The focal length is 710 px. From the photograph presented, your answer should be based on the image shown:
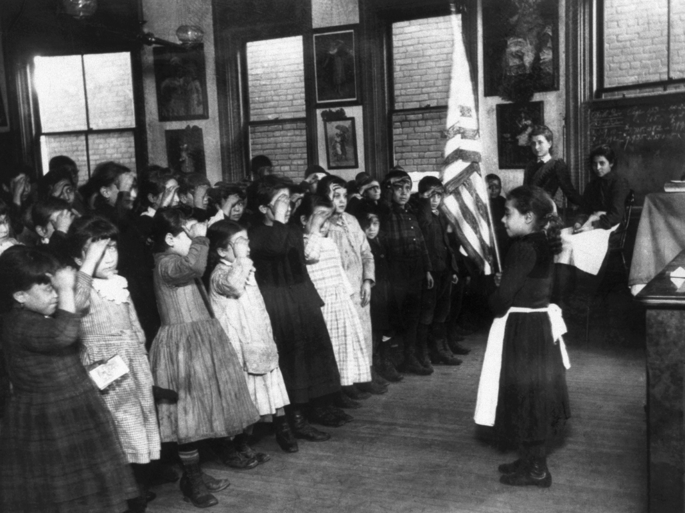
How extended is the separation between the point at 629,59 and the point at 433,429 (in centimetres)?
392

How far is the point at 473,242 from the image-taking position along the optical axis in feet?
17.4

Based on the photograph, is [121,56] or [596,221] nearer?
[596,221]

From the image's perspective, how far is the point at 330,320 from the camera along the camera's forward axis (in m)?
3.93

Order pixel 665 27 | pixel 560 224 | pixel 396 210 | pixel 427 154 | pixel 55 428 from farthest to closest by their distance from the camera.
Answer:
1. pixel 427 154
2. pixel 665 27
3. pixel 396 210
4. pixel 560 224
5. pixel 55 428

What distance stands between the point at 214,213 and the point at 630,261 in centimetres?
340

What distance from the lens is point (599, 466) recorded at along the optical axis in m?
3.09

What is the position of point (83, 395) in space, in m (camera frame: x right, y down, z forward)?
(-0.88, 0.47, 2.40)

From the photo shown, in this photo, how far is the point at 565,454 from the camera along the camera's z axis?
327 cm

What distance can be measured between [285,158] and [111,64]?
2.08 metres

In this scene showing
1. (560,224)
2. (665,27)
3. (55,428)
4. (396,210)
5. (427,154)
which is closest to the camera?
(55,428)

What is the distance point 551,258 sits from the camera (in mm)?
3014

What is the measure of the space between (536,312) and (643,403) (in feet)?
4.46

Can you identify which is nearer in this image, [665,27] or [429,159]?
[665,27]

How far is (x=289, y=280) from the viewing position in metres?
3.57

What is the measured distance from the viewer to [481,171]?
5545mm

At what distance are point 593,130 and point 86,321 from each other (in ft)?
15.6

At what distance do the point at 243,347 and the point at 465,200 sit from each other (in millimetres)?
2623

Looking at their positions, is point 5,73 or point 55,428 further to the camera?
point 5,73

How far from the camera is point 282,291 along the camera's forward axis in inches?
139

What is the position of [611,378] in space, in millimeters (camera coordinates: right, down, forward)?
(1706, 771, 4466)

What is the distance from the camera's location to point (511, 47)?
6205 mm

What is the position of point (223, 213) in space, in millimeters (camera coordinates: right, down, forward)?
(-683, -246, 4040)
